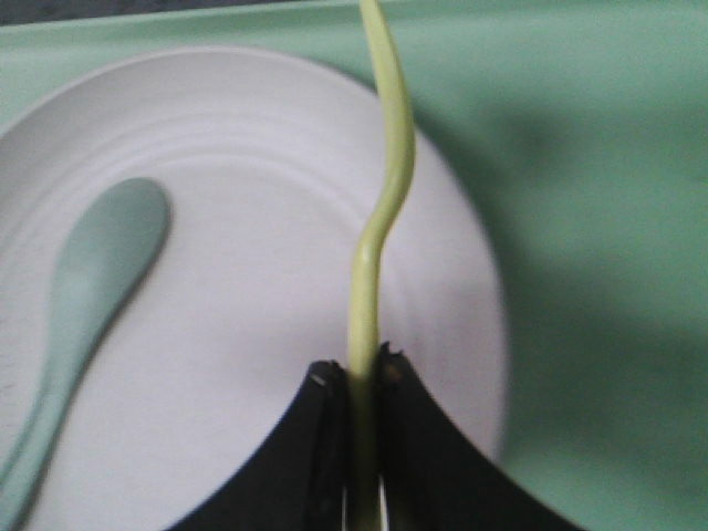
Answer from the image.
Depth of the spot at (45, 210) from the viewer? [metres] A rough figure will do.
Depth: 0.21 meters.
How far is the spot at (623, 178) from me, looking through this camera? [metres] A rough figure will do.
0.19 meters.
Which is farther away in this picture, the spot at (393, 428) or the spot at (148, 227)?
The spot at (148, 227) is the farther one.
What distance is the spot at (276, 414) from the camera at? [metres] A rough figure will do.
That's 0.20 meters.
how about the spot at (24, 443), is it farther than 0.5 meters from the camera
No
